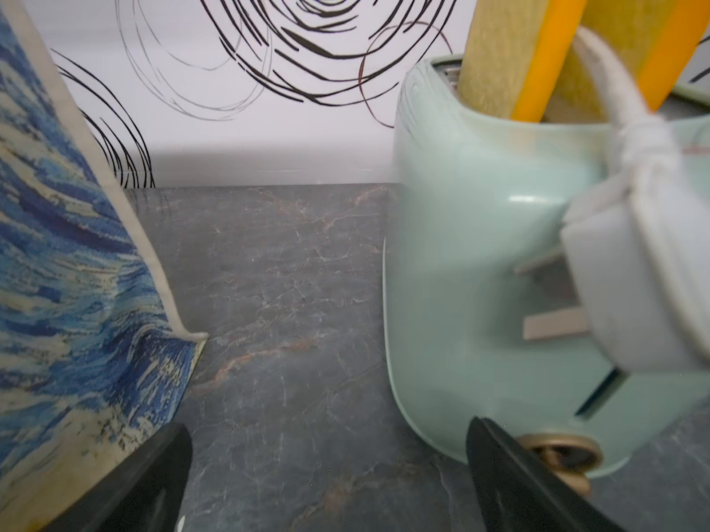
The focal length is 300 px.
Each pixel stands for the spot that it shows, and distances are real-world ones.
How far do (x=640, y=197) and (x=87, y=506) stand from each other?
0.406 ft

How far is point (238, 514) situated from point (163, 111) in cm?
48.4

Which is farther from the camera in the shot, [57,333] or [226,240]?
[226,240]

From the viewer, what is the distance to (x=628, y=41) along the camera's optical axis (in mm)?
126

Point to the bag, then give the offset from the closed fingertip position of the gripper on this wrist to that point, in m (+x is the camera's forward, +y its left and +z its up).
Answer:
(3, 253), offset (0.011, 0.132, 0.055)

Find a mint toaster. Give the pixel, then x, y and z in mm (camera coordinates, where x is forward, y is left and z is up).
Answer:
[487, 275], at (101, -42, -3)

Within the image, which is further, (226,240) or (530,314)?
(226,240)

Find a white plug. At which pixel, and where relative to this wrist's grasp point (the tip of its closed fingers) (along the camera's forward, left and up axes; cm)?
[657, 284], offset (-4.0, -5.9, 4.7)

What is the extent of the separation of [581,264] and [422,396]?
0.116 m

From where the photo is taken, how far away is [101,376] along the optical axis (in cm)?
15.0

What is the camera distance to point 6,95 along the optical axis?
0.102 metres

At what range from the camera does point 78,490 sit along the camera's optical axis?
0.140m

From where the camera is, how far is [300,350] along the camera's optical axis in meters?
0.235

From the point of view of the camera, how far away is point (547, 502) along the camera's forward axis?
2.68 inches

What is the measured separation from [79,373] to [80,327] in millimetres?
21

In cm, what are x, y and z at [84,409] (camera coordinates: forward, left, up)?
(13.8, 13.7, -6.8)

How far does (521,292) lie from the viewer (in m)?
0.096

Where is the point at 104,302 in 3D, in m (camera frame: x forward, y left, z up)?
(0.155, 0.140, -0.019)

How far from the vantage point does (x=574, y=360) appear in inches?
4.18

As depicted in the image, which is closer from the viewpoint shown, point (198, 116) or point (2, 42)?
point (2, 42)
